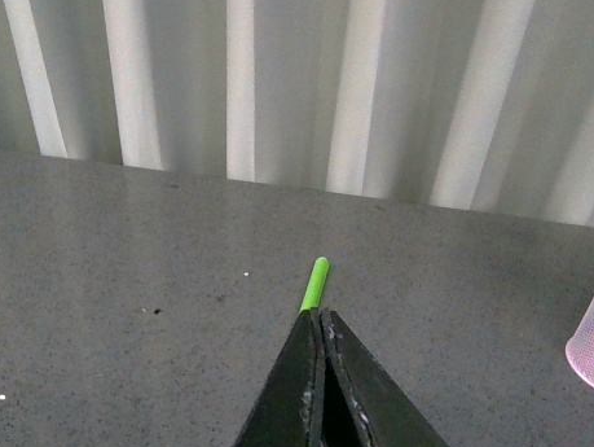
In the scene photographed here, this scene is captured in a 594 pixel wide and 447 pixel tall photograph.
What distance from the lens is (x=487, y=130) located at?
2.099ft

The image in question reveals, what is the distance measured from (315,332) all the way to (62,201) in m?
0.644

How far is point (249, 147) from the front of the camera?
0.691 meters

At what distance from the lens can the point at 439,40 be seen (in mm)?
618

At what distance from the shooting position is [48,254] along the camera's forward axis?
1.816ft

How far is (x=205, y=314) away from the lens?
19.47 inches

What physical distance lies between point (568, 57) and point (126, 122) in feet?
1.853

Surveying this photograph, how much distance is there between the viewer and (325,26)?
623mm

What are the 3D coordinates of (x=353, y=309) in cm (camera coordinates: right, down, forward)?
(5.6, 8.5, 51.8)

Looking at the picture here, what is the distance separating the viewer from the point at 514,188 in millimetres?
711

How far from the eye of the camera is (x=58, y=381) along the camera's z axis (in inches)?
16.20

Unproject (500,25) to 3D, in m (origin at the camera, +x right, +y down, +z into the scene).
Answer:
(0.220, -0.215, 0.572)

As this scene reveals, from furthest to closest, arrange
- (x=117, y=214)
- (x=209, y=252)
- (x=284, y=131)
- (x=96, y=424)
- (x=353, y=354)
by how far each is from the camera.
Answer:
(x=284, y=131) > (x=117, y=214) > (x=209, y=252) > (x=96, y=424) > (x=353, y=354)

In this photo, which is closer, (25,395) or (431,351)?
(25,395)

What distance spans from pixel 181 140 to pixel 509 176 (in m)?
0.452

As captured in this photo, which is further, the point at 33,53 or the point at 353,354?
the point at 33,53

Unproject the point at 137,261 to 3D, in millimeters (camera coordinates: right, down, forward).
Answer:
(-175, 41, 557)

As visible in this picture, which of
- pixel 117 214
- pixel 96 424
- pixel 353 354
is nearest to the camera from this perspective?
pixel 353 354

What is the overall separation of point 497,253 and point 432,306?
0.472ft

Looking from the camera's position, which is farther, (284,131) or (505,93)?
(284,131)

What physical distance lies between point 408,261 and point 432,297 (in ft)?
0.208

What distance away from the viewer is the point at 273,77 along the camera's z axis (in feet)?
2.108

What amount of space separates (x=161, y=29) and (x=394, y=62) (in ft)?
0.950
